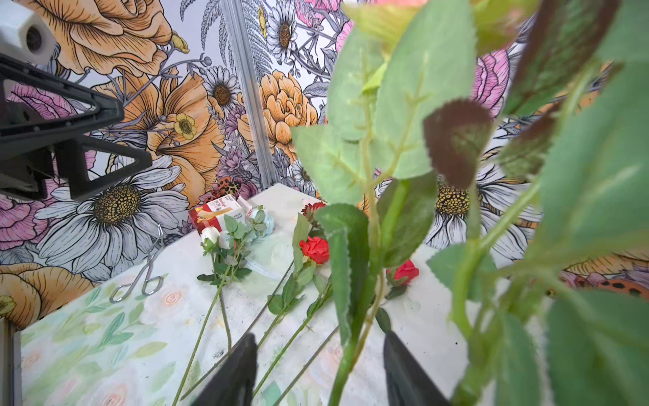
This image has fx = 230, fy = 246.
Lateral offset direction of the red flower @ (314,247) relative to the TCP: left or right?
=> left
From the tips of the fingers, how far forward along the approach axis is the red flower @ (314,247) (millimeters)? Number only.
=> 360
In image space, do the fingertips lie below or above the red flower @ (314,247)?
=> below
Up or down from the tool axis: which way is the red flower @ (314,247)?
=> down
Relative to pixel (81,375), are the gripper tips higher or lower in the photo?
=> higher
